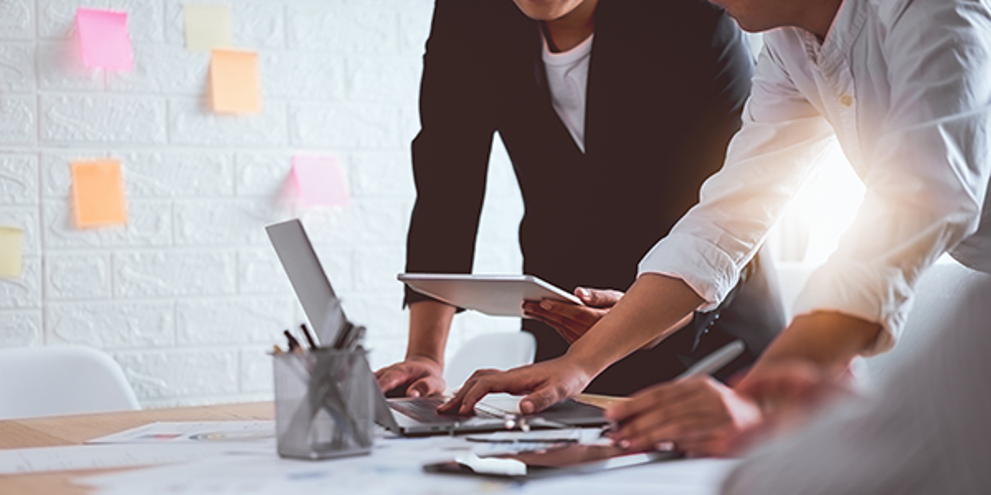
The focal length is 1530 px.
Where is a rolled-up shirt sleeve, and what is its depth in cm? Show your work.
Location: (745, 188)
Endpoints: (689, 284), (798, 93)
Size in pixels = √((798 - 689)² + (284 - 93)²) = 220 px
Real size ≈ 26.7 cm
Depth = focal length × real size / size in pixels = 1530 × 26.7 / 220 = 185.7 cm
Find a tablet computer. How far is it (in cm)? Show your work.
Location: (552, 461)
Endpoints: (423, 467), (681, 454)
Size in pixels = √((681 - 423)² + (467 - 454)²) = 258 px
Real size ≈ 23.4 cm
Depth = focal length × real size / size in pixels = 1530 × 23.4 / 258 = 138.8 cm
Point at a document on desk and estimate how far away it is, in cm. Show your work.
Location: (197, 433)
Endpoints: (86, 441), (275, 431)
Size in pixels = √((275 - 86)² + (441 - 431)²) = 189 px
Real size ≈ 20.7 cm
Depth = focal length × real size / size in pixels = 1530 × 20.7 / 189 = 167.6 cm
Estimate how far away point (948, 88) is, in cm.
145.9
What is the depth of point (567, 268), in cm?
233.8
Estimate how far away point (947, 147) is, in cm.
142.8
